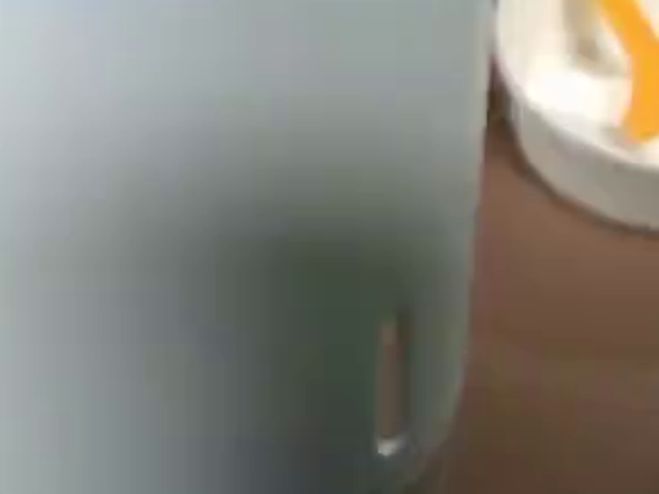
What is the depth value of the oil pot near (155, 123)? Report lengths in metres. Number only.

0.065

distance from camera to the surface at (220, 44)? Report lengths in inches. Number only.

2.5

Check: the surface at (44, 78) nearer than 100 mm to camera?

yep

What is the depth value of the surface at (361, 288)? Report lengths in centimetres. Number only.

7.9

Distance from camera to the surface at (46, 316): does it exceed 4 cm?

yep

